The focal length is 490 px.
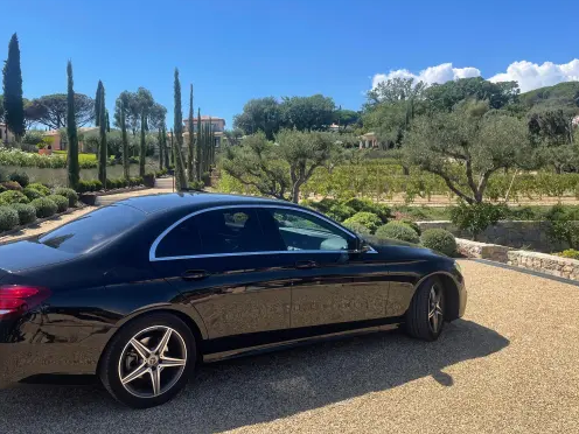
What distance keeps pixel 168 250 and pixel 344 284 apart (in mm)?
1573

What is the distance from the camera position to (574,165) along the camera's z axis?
119 feet

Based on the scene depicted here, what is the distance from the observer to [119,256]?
3246 mm

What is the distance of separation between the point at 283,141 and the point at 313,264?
1451 cm

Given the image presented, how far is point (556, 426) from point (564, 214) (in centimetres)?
1471

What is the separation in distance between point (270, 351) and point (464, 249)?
8230 millimetres

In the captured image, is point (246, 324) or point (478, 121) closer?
point (246, 324)

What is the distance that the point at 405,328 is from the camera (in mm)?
4891

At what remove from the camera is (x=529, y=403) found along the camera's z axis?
3.72 meters

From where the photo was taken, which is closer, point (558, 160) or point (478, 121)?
point (478, 121)

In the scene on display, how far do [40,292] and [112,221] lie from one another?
918mm

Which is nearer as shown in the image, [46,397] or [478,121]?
[46,397]

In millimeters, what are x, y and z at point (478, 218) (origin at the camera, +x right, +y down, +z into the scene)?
(5296, 52, 14190)

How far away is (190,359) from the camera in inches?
136

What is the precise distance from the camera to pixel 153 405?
10.9 ft

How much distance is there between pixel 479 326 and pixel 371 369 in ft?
6.49

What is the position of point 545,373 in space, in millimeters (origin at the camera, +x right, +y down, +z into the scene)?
(2165, 1330, 4284)

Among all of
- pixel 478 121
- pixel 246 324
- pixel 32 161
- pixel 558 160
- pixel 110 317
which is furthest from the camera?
pixel 558 160

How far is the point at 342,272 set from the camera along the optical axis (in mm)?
4220

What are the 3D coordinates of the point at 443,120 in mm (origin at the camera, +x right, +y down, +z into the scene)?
(4913, -3090, 16141)

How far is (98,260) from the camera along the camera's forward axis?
3.18 meters

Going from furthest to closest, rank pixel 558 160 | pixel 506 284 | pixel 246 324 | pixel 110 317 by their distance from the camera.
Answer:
pixel 558 160 > pixel 506 284 > pixel 246 324 > pixel 110 317

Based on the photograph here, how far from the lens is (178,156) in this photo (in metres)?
32.1
